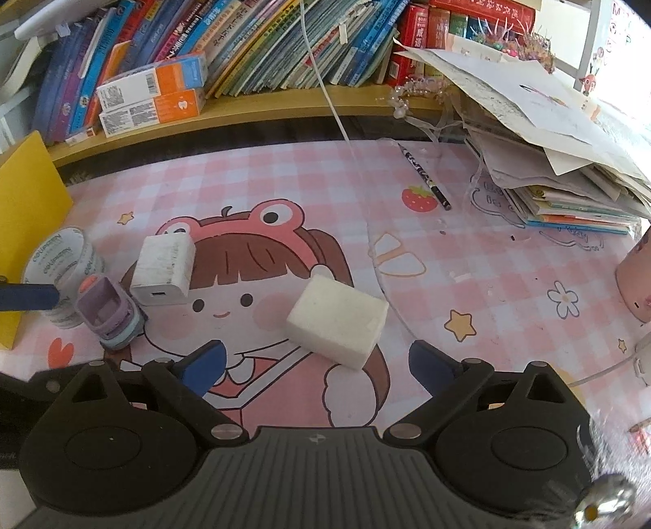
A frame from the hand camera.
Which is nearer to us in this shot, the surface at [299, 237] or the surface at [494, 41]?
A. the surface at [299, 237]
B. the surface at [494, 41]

A. the surface at [299, 237]

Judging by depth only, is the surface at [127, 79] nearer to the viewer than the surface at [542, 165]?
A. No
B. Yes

A. No

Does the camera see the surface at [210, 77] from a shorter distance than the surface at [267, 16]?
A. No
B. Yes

A. No

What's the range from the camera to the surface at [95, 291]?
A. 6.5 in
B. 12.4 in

A. 6.5 in

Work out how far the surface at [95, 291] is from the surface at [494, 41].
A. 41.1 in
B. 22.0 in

B. 22.0 in

